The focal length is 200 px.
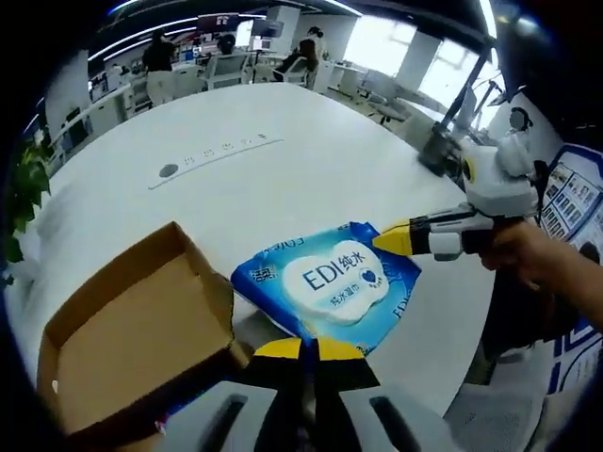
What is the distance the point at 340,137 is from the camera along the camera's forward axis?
457mm

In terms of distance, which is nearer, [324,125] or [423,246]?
[423,246]

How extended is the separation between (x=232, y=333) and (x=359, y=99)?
4466 millimetres

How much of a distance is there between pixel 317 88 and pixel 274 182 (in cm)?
372.0

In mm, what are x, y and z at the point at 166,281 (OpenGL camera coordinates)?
(-145, -35, -158)

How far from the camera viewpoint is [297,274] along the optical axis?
14.7cm

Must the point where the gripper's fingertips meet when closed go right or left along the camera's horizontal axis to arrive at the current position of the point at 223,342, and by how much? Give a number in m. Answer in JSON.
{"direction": "left", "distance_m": 0.049}

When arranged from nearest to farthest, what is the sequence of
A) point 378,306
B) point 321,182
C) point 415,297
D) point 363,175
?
point 378,306, point 415,297, point 321,182, point 363,175

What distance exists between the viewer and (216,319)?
11.6cm

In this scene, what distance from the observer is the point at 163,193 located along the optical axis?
0.252 meters

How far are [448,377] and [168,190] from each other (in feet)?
1.716

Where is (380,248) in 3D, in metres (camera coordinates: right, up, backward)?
(0.075, -0.002, -0.207)

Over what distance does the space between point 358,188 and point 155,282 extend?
1.124ft

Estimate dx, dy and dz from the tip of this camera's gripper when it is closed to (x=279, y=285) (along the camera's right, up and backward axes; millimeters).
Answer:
(-19, 24, -6)

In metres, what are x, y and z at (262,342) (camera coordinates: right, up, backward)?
(-0.050, -0.098, -0.183)

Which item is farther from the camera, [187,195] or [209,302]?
[187,195]

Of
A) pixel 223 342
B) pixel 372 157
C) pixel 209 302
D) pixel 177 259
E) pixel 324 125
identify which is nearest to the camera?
pixel 223 342

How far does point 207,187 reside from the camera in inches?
10.84

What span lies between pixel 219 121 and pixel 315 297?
1.667 feet

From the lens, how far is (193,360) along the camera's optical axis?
8.9 cm

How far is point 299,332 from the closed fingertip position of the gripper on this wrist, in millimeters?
10

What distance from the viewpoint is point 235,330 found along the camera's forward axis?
0.600 ft

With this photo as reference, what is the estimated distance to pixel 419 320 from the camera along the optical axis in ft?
0.753

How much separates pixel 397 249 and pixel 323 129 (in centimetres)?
42.0

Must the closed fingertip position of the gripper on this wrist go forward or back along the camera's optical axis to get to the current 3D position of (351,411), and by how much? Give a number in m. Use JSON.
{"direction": "back", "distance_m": 0.079}

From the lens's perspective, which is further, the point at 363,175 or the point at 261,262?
the point at 363,175

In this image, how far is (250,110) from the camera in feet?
1.534
